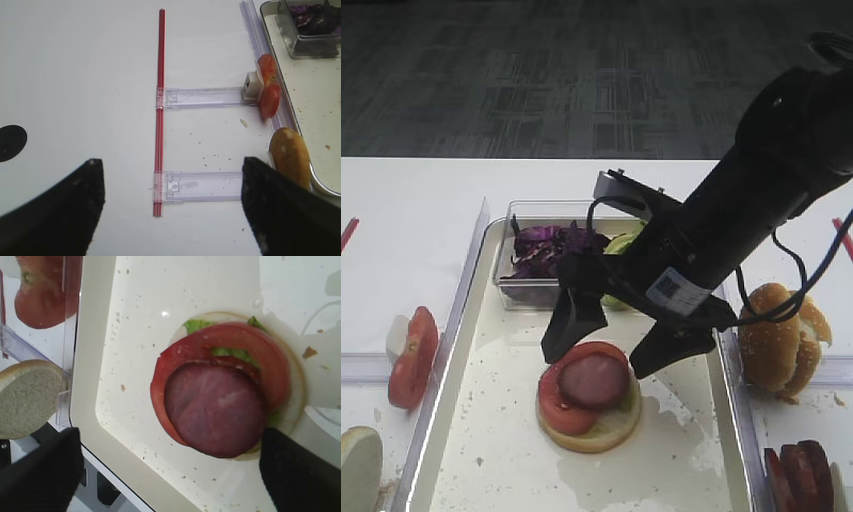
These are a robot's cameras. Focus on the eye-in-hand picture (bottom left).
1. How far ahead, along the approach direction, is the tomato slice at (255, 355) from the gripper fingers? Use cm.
2.7 cm.
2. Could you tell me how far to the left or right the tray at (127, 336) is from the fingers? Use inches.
Left by 1.4 in.
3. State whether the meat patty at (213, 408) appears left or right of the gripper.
Right.
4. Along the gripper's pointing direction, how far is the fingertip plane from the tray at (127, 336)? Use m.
0.115 m.
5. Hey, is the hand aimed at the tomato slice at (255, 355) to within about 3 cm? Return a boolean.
False
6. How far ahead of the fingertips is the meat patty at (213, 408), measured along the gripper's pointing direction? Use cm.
2.6 cm.
